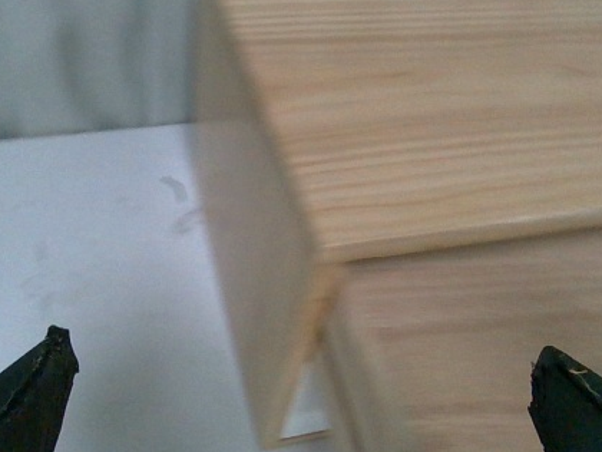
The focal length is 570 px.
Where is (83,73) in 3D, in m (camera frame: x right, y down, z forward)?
(-0.191, -0.134, 0.486)

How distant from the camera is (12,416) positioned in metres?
0.07

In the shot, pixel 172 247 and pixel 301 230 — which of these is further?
pixel 172 247

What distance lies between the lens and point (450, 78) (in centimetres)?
30.5

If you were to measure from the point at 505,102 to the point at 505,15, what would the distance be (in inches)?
4.08

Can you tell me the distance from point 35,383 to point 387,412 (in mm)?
147

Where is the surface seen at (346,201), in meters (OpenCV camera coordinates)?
(0.017, -0.010, 0.230)

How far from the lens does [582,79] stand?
32.4 centimetres

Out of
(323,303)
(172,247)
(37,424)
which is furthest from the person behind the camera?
(172,247)

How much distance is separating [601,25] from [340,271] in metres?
0.27

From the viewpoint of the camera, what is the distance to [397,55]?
0.31 metres

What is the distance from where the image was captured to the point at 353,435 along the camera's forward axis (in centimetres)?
23.3

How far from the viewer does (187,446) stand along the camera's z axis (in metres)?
0.36

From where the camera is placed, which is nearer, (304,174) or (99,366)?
(304,174)

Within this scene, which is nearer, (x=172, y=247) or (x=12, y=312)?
(x=12, y=312)

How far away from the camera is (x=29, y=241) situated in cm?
44.8

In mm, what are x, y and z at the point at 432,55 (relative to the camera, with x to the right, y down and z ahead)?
(71, -93, 319)

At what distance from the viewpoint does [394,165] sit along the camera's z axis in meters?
0.25

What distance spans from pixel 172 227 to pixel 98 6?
189 millimetres

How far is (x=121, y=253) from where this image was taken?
45.7 centimetres

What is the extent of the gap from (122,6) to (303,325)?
1.072 feet

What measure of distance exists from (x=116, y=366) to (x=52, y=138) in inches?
10.08

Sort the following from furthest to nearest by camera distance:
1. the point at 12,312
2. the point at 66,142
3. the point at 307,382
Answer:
the point at 66,142 → the point at 12,312 → the point at 307,382
